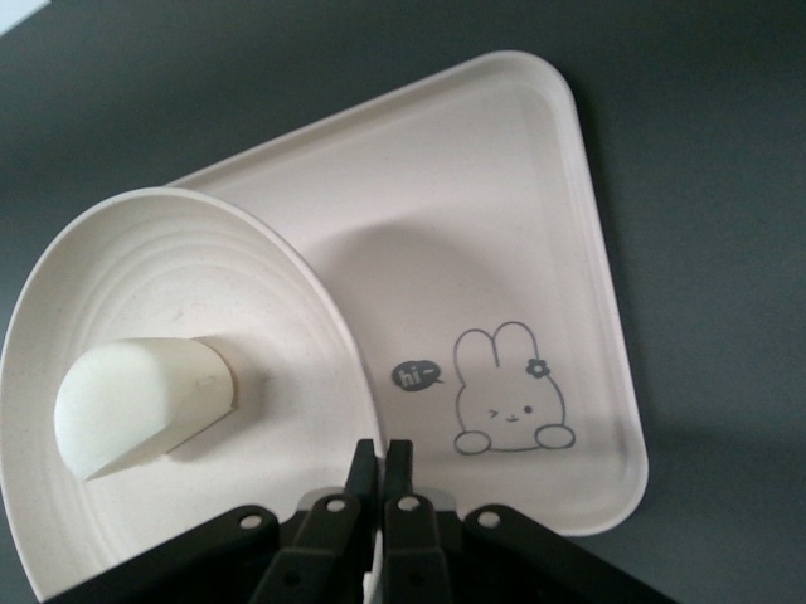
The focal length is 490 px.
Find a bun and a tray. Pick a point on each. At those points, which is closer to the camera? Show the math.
Bun: pixel (139, 403), depth ≈ 15.9 cm
Tray: pixel (542, 227), depth ≈ 21.9 cm
Depths: 15.9 < 21.9
Closer: bun
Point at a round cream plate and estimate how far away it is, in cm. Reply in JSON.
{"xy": [165, 264], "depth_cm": 18.8}
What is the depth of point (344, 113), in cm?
25.3
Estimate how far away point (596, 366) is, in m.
0.21
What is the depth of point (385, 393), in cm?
25.4
